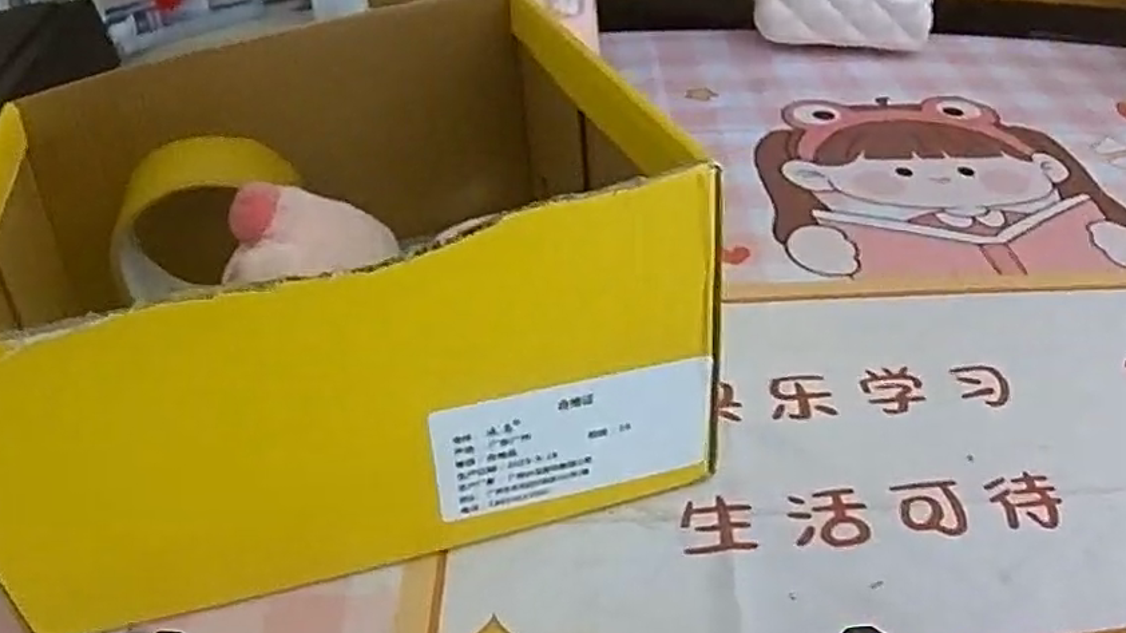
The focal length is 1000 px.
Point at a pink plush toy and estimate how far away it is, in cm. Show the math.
Pixel: (288, 233)
Edge pixels: (234, 234), (376, 220)
Span in pixels = sqrt((376 - 234)**2 + (234 - 220)**2) = 143 px
Physical span ~ 5.2 cm
Depth = focal length * physical span / span in pixels = 1000 * 5.2 / 143 = 36.4 cm
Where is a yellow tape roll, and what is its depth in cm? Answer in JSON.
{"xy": [214, 161], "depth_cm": 39.0}
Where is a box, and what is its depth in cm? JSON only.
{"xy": [198, 450], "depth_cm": 27.1}
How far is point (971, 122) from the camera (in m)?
0.551
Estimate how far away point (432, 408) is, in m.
0.285
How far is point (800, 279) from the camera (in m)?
0.429
